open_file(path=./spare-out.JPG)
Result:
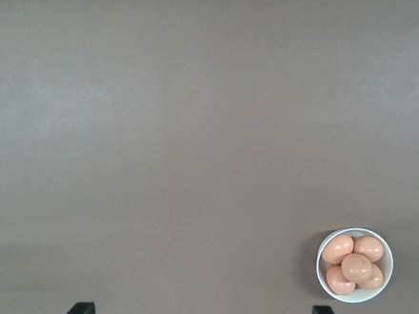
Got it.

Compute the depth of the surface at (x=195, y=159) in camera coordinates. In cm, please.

60.1

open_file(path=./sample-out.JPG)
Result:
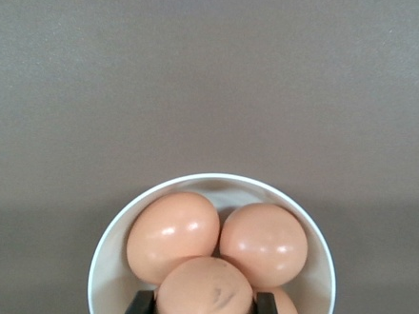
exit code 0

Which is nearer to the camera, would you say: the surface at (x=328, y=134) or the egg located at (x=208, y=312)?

egg located at (x=208, y=312)

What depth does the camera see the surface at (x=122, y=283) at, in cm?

19.5

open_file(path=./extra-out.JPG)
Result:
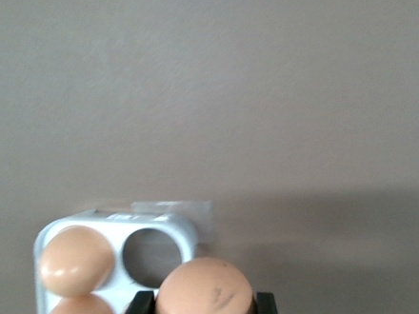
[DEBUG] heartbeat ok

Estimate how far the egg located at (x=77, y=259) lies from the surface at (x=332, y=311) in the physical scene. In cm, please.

18.0

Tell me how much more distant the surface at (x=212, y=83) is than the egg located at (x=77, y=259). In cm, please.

3.7

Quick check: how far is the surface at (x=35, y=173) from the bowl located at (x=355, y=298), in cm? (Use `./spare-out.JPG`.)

55.3

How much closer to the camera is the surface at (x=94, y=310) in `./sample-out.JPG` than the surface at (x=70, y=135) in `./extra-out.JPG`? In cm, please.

9.6

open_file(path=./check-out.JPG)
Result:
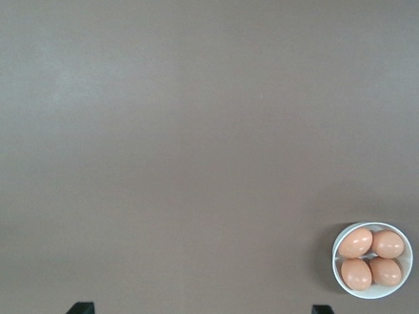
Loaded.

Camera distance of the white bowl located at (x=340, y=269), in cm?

55.0

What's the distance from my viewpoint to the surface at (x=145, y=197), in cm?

58.3

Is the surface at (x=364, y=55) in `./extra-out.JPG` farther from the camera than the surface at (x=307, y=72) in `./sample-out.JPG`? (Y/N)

Y

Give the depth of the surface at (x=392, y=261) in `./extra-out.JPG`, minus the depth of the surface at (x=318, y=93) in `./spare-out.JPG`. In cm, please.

-33.2

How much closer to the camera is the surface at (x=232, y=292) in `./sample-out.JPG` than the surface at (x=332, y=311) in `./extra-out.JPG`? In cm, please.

11.2

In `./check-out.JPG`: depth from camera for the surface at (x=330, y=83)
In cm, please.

54.7

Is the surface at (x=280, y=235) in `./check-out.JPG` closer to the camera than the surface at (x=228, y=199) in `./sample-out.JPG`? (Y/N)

N

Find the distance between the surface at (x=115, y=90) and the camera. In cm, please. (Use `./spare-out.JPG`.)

60.4

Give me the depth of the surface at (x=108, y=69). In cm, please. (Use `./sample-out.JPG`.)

21.1

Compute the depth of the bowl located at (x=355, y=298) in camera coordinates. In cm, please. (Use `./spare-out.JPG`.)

55.0

